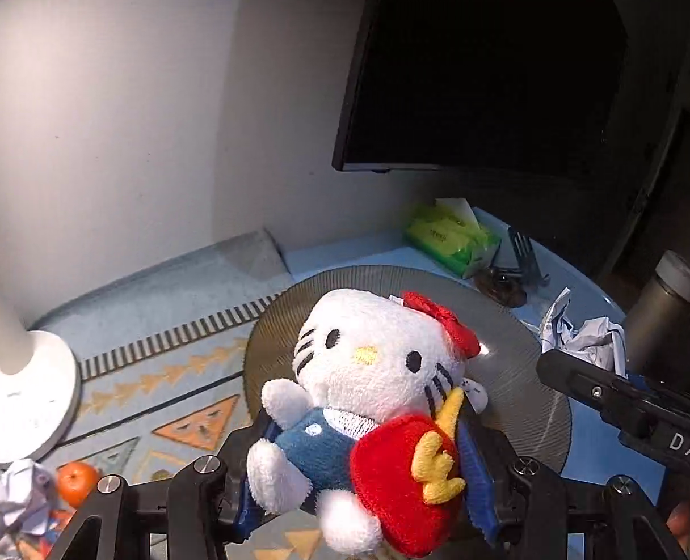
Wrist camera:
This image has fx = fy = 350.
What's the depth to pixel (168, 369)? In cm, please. Looking through the camera, pixel (168, 369) is about 29.5 cm away.
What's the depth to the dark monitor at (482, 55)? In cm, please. Looking through the camera, the dark monitor at (482, 55) is about 33.7 cm away.
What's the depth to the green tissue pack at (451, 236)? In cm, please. Looking through the camera, the green tissue pack at (451, 236) is about 52.8 cm away.
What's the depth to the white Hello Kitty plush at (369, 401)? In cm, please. Looking through the camera, the white Hello Kitty plush at (369, 401) is about 8.8 cm away.
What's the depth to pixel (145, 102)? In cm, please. Looking through the camera, pixel (145, 102) is about 26.7 cm away.
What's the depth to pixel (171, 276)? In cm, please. Looking through the camera, pixel (171, 276) is about 38.3 cm away.
